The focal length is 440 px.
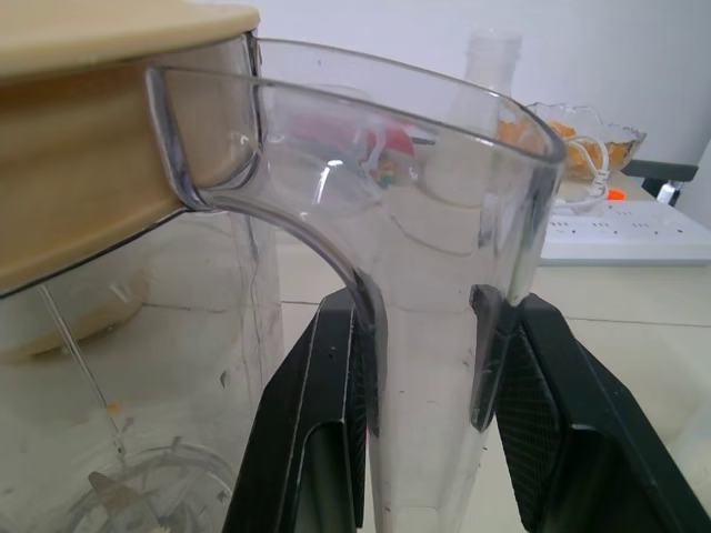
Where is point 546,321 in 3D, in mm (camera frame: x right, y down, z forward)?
(33, 9, 73)

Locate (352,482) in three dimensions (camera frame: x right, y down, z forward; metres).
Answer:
(0.000, 0.034, 0.067)

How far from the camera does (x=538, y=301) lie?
0.257 ft

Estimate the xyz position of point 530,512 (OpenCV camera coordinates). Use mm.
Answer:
(28, 39, 68)

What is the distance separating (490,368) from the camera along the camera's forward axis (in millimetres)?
78

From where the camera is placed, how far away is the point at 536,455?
0.064 metres

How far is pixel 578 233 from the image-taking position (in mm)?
391

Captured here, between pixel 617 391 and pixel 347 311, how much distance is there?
0.043 m

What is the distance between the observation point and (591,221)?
0.410 m

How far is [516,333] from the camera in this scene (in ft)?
0.238

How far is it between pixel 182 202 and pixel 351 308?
0.034 m

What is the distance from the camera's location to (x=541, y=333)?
0.231 ft

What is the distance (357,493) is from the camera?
0.070m

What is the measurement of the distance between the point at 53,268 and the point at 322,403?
0.043 m

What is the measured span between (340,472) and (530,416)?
0.030 metres

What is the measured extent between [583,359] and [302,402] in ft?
0.143

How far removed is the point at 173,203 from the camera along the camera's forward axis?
0.072m

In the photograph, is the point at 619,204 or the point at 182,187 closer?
the point at 182,187
